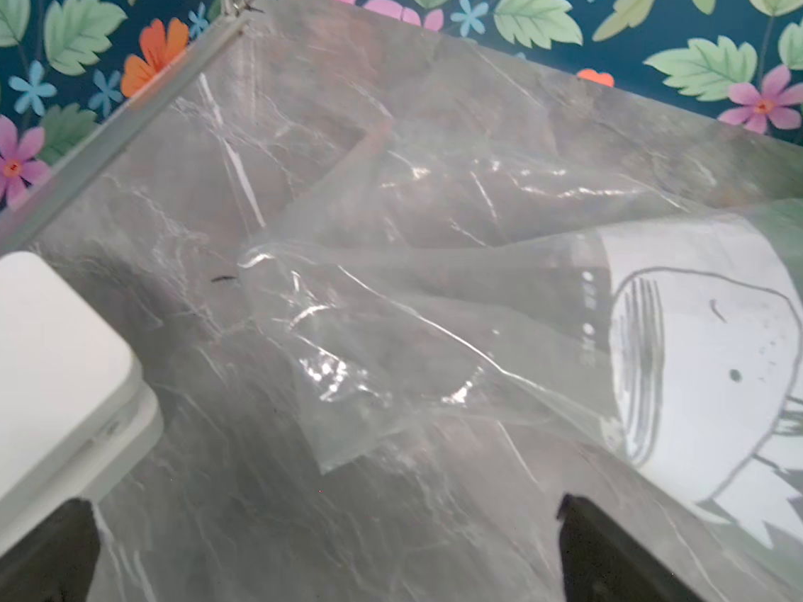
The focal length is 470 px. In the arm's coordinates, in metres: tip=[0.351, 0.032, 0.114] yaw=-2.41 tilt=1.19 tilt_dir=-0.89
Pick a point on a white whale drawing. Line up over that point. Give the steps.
White whale drawing: at (709, 377)
Spot straight below the gripper: (301, 599)
Error right in the image ~ 0.127 m
Error up in the image ~ 0.047 m
Image right, in the arm's axes = (cos(yaw), sin(yaw)) = (cos(-2.41), sin(-2.41)) = (-0.744, -0.668)
Image up, in the arm's axes = (-sin(yaw), cos(yaw)) = (0.668, -0.744)
Move = error right * image right + error up * image up = 0.127 * (-0.744, -0.668) + 0.047 * (0.668, -0.744) = (-0.063, -0.120) m
New position = tip + move = (0.351, 0.032) + (-0.063, -0.120) = (0.288, -0.088) m
Distance to move = sqrt((-0.063)**2 + (-0.120)**2) = 0.136 m
Lined up already (within 0.02 m)? 0.136 >= 0.02, so no
